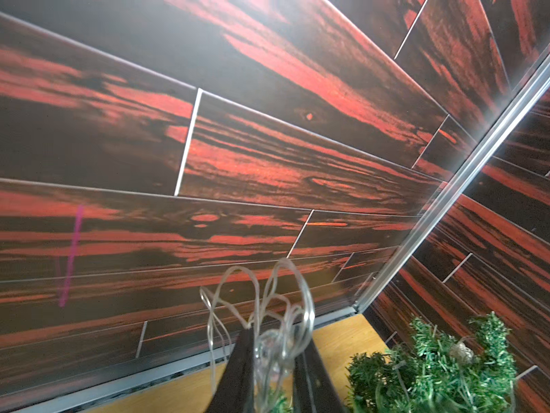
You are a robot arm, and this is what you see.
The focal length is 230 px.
**Question:** Could you work out the distance between the spot at 354,345 and the spot at 94,58 (cm)? Format: JSON
**Answer:** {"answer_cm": 82.5}

**Question:** How far from the camera would you say the spot at 469,318 is (cm)? Format: JSON
**Answer:** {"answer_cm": 63.3}

**Question:** Distance of the spot at 424,52 relative to the spot at 69,151 (cm)? Format: JSON
**Answer:** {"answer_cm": 43.0}

